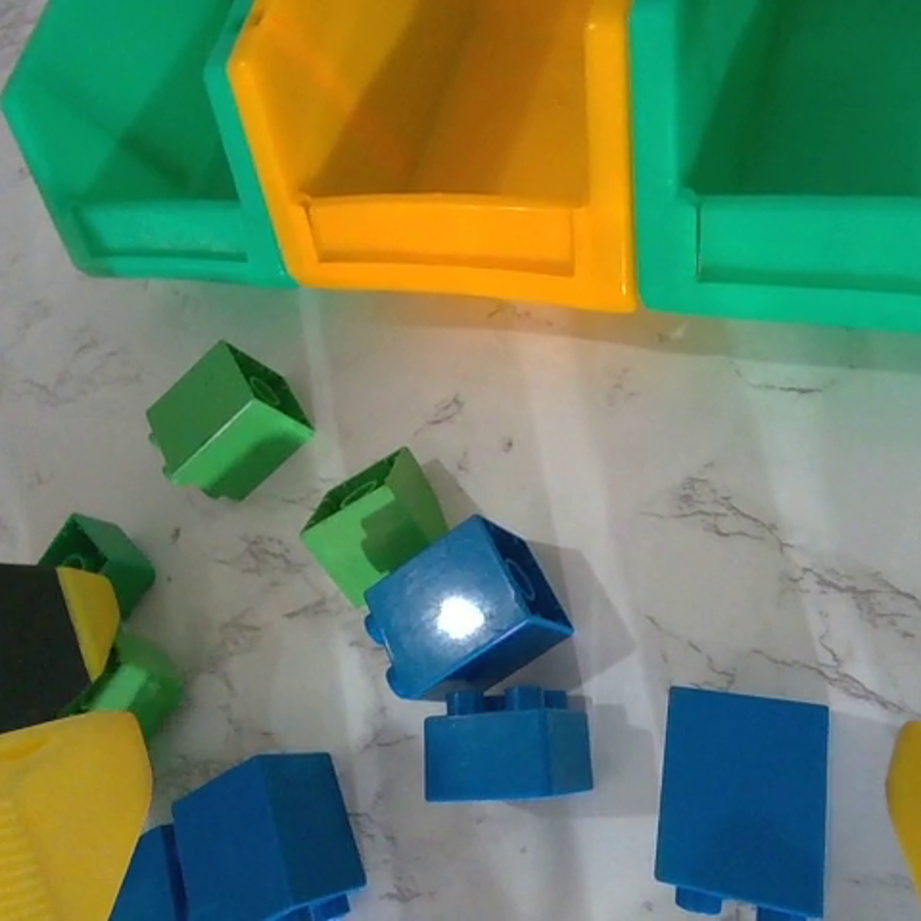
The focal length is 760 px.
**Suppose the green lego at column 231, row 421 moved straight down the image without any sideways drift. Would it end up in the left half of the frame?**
yes

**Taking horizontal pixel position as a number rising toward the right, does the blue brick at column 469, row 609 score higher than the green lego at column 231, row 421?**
yes

